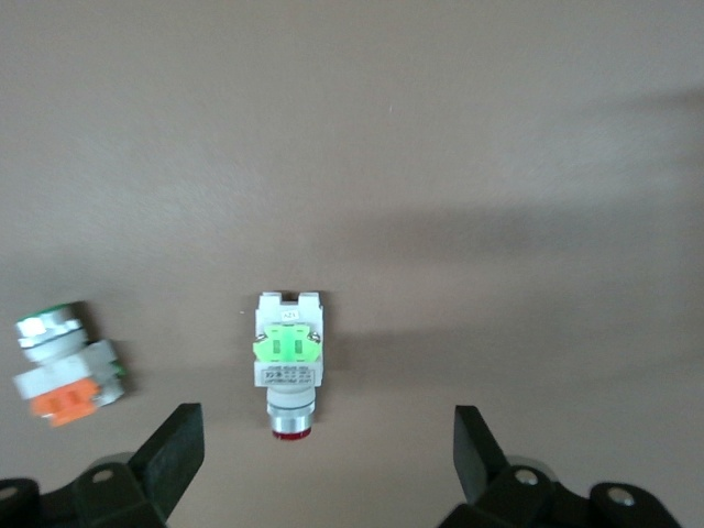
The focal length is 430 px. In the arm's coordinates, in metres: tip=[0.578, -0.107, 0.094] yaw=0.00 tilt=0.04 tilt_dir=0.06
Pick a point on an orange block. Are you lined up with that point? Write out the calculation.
Orange block: pixel (67, 404)
Where the gripper would land: (331, 355)
Gap right in the image: about -0.144 m
Gap up in the image: about -0.014 m
Image right, in the arm's axes = (cos(yaw), sin(yaw)) = (cos(0.00), sin(0.00)) = (1.000, 0.000)
Image up, in the arm's axes = (-sin(yaw), cos(yaw)) = (0.000, 1.000)
Move = gap right * image right + gap up * image up = -0.144 * (1.000, 0.000) + (-0.014) * (0.000, 1.000) = (-0.144, -0.014) m
Target = tip + move = (0.578, -0.107) + (-0.144, -0.014) = (0.434, -0.121) m
Length of the move = sqrt((-0.144)^2 + (-0.014)^2) = 0.145 m
Lined up (within 0.02 m)? 0.145 >= 0.02, so no
